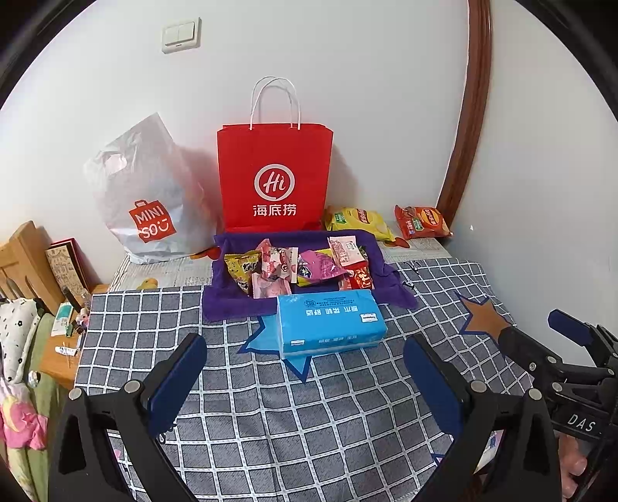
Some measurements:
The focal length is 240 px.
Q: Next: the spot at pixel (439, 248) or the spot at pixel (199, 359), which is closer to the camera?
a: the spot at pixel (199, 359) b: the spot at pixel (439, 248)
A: a
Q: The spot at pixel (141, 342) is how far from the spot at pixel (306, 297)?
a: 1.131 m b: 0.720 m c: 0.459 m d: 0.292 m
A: d
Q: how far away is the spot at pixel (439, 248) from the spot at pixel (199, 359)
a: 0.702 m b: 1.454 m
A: a
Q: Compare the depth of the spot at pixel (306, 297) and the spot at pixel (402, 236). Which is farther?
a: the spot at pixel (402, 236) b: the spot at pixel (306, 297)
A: a
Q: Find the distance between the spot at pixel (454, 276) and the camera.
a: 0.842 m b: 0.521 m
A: b
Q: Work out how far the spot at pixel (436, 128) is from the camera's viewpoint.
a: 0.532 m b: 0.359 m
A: a
